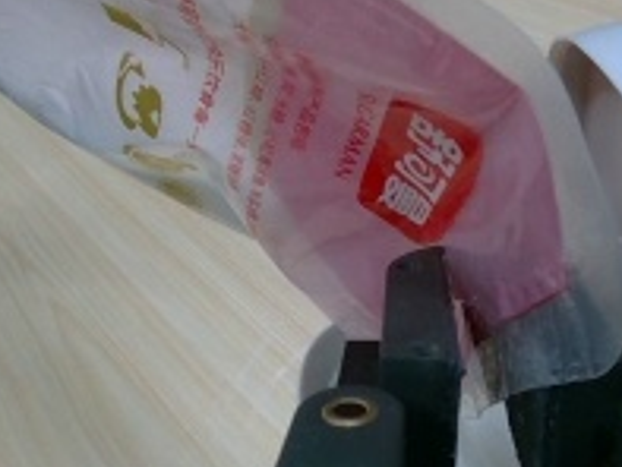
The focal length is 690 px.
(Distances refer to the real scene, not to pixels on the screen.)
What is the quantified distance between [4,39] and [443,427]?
0.13m

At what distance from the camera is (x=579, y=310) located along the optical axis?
0.08 metres

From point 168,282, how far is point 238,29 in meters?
0.30

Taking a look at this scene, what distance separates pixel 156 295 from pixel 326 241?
28.1 cm

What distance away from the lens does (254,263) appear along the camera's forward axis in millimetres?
373

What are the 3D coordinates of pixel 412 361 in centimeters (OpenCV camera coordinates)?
(1.1, 1.4, 7.5)

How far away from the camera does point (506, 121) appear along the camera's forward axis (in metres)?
0.08

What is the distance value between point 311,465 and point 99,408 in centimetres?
31.1

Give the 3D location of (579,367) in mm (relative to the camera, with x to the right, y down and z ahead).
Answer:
(31, 15, 75)

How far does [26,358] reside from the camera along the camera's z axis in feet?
1.28

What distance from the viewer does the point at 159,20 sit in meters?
0.12

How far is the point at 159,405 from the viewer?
0.34 metres

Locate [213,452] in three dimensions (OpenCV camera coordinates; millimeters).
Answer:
(-42, 97, 309)

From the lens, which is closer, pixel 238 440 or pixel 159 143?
pixel 159 143

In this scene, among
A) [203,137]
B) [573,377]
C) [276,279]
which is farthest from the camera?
[276,279]

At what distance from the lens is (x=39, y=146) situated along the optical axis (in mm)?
520

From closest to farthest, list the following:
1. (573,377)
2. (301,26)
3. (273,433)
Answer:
(573,377) → (301,26) → (273,433)

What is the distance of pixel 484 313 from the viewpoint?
0.298ft

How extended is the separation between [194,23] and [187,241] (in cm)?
30.0

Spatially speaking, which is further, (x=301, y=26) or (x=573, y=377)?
(x=301, y=26)

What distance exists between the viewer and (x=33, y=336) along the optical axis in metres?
0.40

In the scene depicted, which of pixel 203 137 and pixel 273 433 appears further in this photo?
pixel 273 433

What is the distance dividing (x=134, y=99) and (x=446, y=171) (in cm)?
6.7
